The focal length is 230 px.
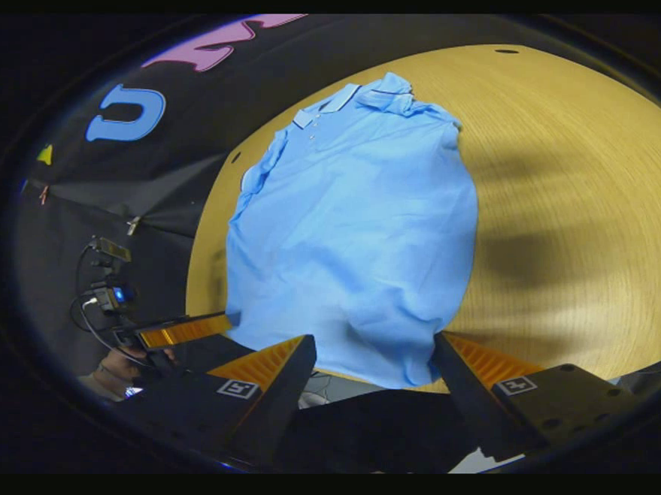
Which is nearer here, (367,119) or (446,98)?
(446,98)

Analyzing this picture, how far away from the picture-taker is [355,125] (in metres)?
0.286

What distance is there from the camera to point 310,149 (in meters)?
0.343

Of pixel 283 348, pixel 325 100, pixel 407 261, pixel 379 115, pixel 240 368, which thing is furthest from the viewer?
pixel 325 100

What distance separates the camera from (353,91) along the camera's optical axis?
12.76 inches

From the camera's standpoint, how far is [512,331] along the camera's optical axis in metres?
0.113

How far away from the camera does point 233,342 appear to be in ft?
1.116

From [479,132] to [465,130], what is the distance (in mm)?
16

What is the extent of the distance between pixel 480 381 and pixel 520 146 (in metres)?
0.225

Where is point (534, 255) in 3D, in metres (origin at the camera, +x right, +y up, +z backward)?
(0.149, -0.005, -0.116)

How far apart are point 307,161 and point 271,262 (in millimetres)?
181

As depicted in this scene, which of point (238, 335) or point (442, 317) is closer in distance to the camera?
point (442, 317)

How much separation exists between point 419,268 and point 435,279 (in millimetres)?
17

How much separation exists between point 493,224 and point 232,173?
0.705 m

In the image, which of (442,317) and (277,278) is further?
(277,278)

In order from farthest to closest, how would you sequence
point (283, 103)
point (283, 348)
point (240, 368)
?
point (283, 103) > point (283, 348) > point (240, 368)

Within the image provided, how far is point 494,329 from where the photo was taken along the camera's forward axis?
124 millimetres

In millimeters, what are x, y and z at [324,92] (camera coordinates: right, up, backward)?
(-43, 462, -453)

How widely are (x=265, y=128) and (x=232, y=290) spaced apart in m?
0.578

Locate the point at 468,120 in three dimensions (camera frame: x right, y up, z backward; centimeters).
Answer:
(14.2, 16.6, -17.4)

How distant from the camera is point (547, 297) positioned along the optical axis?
10.1cm

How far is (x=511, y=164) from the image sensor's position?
0.140 m

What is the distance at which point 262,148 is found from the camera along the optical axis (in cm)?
53.1
